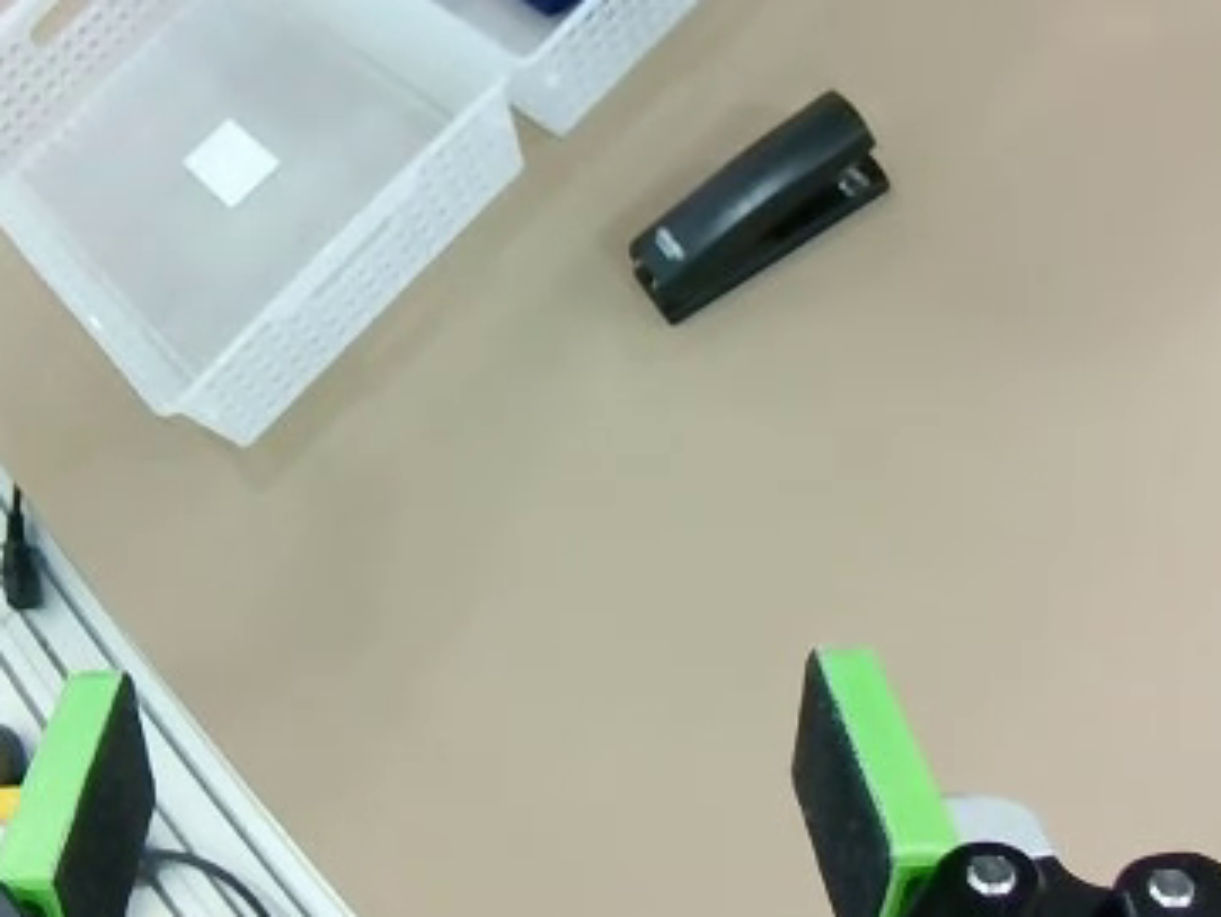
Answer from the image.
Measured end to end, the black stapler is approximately 11.5 cm.
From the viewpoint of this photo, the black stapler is 49.3 cm away.
